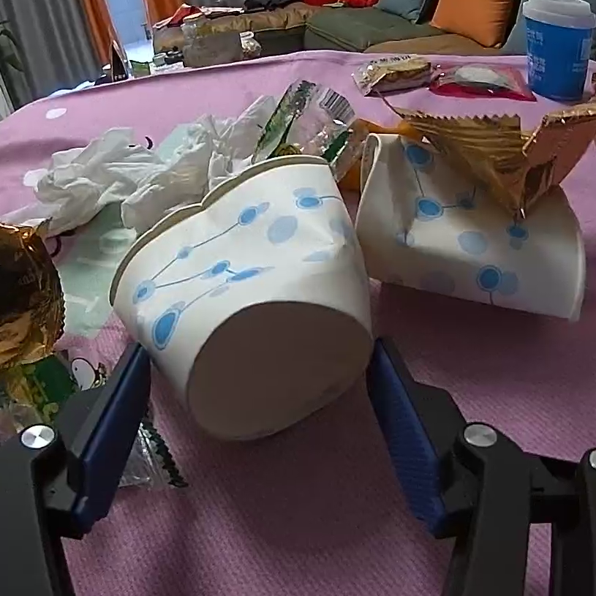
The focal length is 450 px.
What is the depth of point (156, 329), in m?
0.104
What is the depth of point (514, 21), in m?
1.386
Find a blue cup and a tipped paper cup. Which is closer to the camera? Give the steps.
Blue cup: at (556, 44), depth ≈ 24.5 cm
Tipped paper cup: at (253, 275), depth ≈ 10.2 cm
Compare the depths: 10.2 < 24.5
Answer: tipped paper cup
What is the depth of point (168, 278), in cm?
11.6
